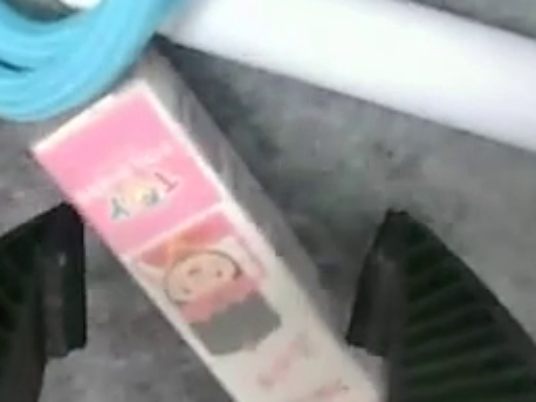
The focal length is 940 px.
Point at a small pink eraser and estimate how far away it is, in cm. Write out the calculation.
Position in the image: (144, 163)
Edge pixels: (169, 317), (286, 230)
Apparent size = sqrt((286 - 169)**2 + (317 - 230)**2) = 146 px
Actual size ~ 1.8 cm
Distance = focal length * actual size / apparent size = 940 * 1.8 / 146 = 11.6 cm
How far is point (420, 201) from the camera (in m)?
0.121
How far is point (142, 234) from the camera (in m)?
0.110
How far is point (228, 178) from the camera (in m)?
0.110
